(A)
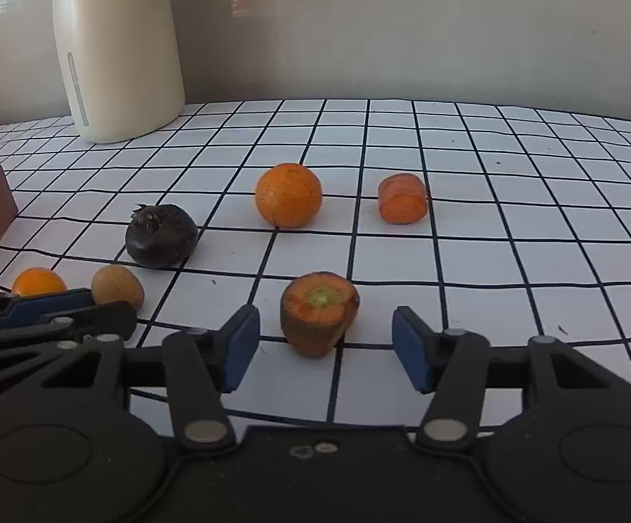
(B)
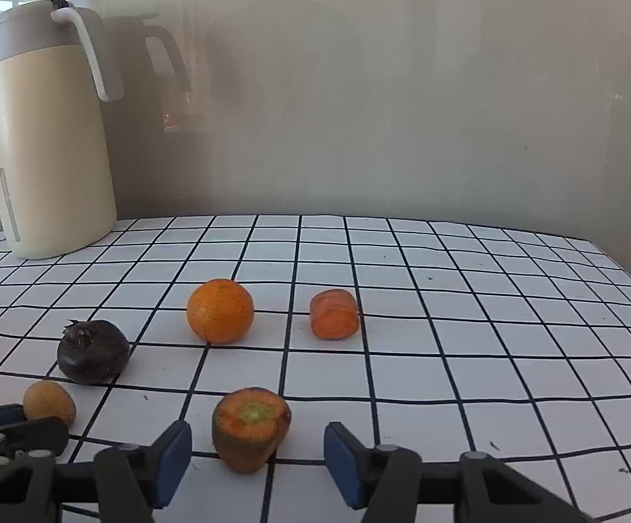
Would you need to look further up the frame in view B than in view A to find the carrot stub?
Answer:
no
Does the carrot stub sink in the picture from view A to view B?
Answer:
yes
